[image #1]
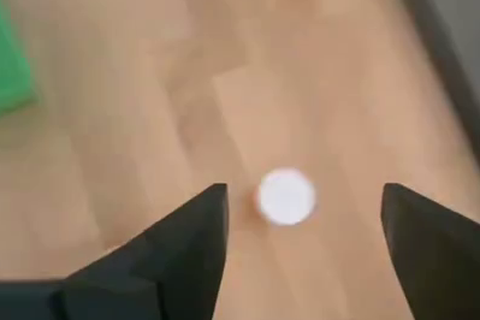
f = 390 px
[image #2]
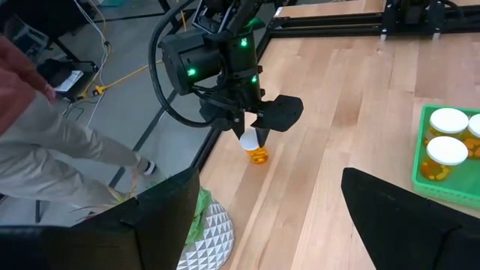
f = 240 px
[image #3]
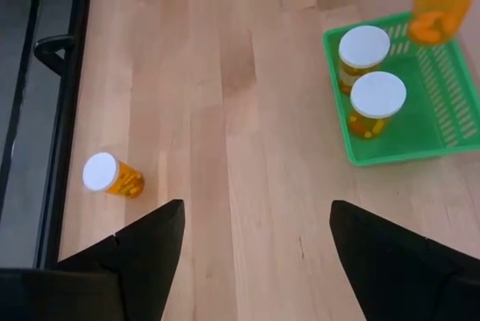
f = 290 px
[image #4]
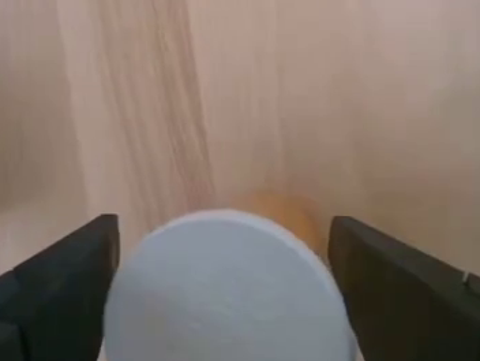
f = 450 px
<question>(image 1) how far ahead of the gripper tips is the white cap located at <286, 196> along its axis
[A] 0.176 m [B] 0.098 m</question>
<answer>[A]</answer>
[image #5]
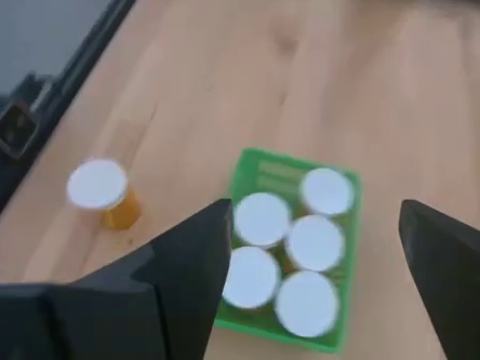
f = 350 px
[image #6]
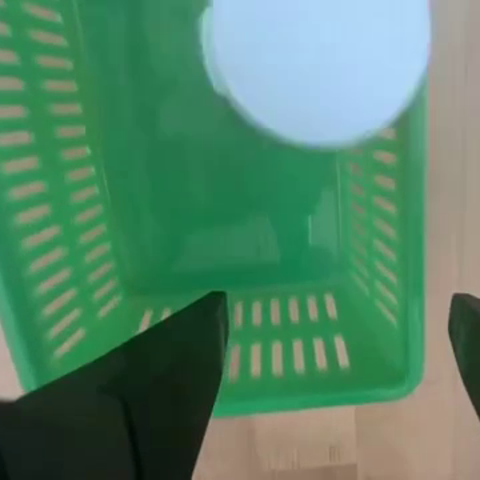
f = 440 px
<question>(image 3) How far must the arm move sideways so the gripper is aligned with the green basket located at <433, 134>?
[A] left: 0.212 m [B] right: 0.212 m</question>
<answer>[B]</answer>
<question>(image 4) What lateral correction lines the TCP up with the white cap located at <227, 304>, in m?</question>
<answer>left: 0.004 m</answer>
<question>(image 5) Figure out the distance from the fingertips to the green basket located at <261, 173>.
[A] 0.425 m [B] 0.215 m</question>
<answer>[B]</answer>
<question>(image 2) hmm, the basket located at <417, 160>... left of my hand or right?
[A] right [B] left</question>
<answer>[A]</answer>
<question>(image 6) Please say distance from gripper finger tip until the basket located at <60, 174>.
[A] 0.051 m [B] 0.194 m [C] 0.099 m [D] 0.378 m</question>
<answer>[C]</answer>
